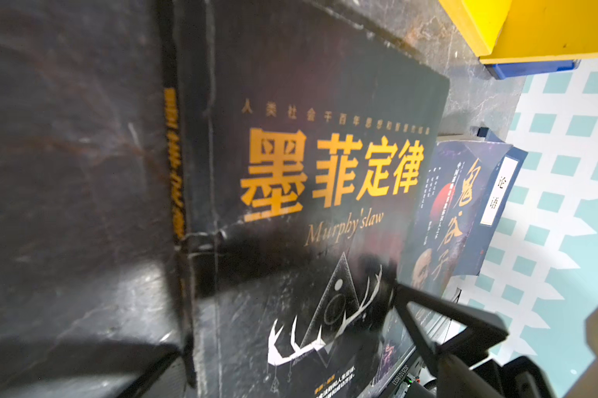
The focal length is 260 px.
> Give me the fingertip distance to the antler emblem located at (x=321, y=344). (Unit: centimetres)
5.3 centimetres
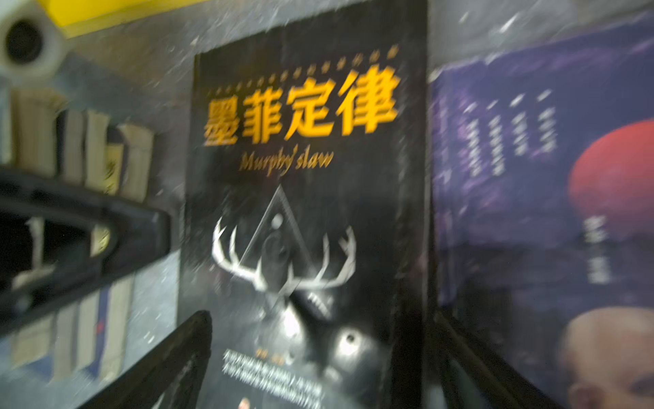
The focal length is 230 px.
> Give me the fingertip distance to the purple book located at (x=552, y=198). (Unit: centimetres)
10.8 centimetres
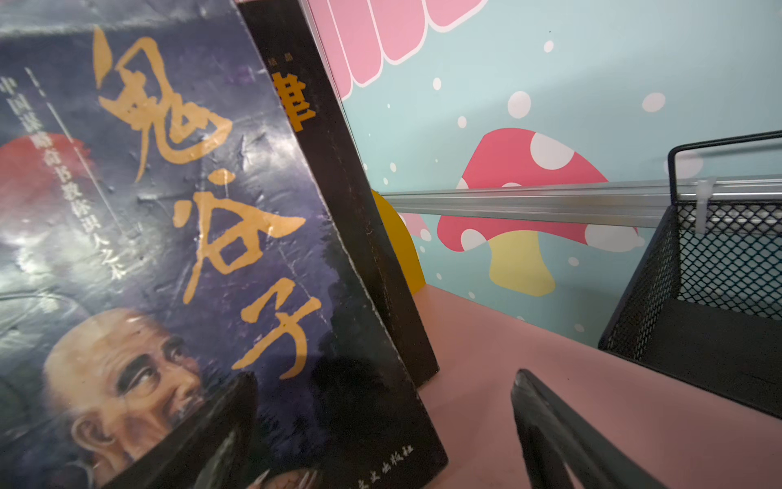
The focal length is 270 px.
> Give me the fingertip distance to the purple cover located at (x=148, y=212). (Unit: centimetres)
9.8 centimetres
